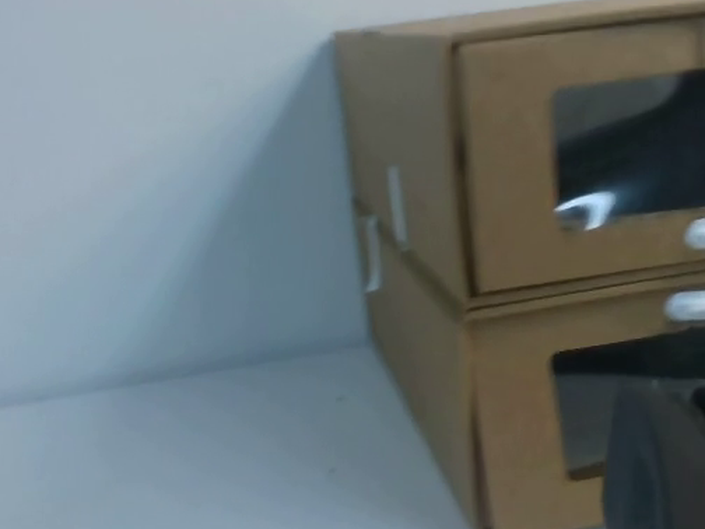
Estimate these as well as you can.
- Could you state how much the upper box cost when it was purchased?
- The purchase price of the upper box cannot be determined from the photo.
- Estimate depth: pixel (168, 137).
- 0.680 metres
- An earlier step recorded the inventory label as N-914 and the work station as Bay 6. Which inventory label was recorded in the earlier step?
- The recorded inventory label was N-914.
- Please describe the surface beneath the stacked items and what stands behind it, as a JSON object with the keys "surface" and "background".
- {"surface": "smooth, pale flat surface", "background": "plain pale wall"}
- Identify whichever of the pale wall seen at (122, 132) and pixel (428, 178) lies farther from the camera.
- the pale wall seen at (122, 132)
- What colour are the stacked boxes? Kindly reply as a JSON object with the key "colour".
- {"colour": "brown"}
